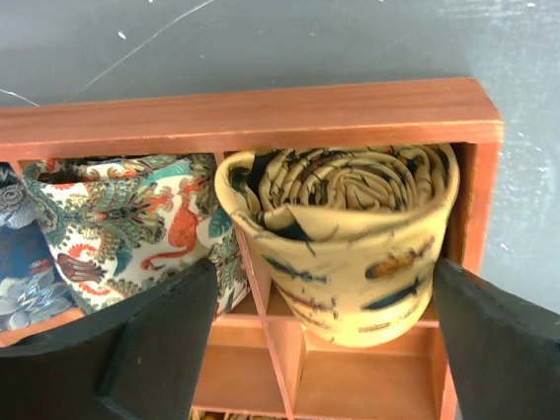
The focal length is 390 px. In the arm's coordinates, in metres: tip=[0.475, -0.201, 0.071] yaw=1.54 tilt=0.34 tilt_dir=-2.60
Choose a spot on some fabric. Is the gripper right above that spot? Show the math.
Fabric: pixel (125, 222)
Going straight down, the gripper lands at: (323, 268)
Error right in the picture ≈ -0.059 m
Error up in the picture ≈ 0.031 m
Picture right, in the arm's axes = (cos(yaw), sin(yaw)) = (cos(1.54), sin(1.54)) = (0.031, 1.000)
Picture up, in the arm's axes = (-sin(yaw), cos(yaw)) = (-1.000, 0.031)
Move = error right × picture right + error up × picture up = -0.059 × (0.031, 1.000) + 0.031 × (-1.000, 0.031) = (-0.033, -0.058) m
Target = tip + move = (0.475, -0.201) + (-0.033, -0.058) = (0.442, -0.259) m
Length of the move = √((-0.033)² + (-0.058)²) = 0.067 m
Lined up (within 0.02 m)? 0.067 ≥ 0.02, so no
